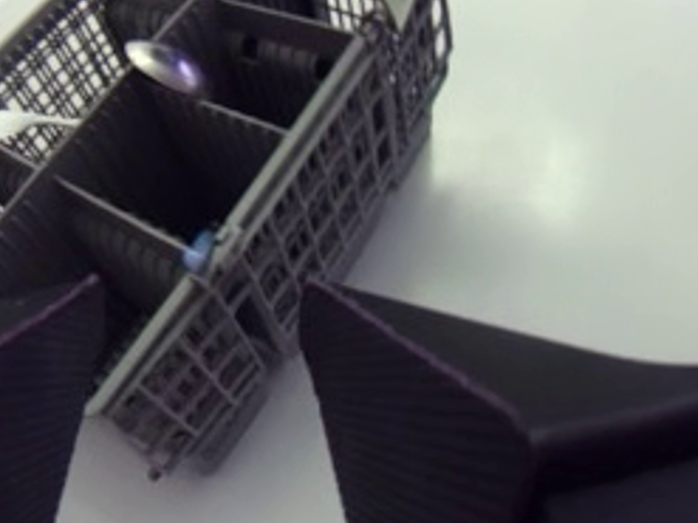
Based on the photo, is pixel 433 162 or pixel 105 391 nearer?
pixel 105 391

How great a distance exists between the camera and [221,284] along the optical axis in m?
0.19

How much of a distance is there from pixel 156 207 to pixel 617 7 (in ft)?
1.00

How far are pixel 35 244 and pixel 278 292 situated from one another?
9.0cm

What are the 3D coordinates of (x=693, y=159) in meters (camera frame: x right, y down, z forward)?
(0.187, -0.043, 0.306)

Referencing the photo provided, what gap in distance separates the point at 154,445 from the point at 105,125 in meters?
0.12

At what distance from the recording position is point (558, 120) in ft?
1.07

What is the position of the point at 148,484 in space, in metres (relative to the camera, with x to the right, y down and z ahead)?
(-0.082, 0.101, 0.261)

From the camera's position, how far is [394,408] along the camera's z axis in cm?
7.8

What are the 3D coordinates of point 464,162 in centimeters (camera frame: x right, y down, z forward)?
(6.0, -4.8, 32.2)

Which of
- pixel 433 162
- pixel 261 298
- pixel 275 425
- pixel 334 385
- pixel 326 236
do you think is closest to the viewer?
pixel 334 385

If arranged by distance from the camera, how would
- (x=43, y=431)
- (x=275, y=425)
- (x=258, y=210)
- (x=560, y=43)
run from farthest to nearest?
(x=560, y=43) > (x=275, y=425) > (x=258, y=210) > (x=43, y=431)

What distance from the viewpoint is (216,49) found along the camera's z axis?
259mm

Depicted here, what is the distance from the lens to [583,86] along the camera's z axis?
336mm

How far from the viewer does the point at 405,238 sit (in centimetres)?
30.7

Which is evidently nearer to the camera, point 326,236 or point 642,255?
point 326,236

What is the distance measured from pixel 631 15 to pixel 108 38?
1.026ft

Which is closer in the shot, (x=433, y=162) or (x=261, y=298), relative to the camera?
(x=261, y=298)

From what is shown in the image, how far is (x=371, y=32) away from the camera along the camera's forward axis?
22.0 centimetres

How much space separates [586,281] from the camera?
0.936 feet

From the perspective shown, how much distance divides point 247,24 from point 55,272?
0.13 meters

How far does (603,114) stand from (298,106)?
172mm

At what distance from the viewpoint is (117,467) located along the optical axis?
0.868 feet
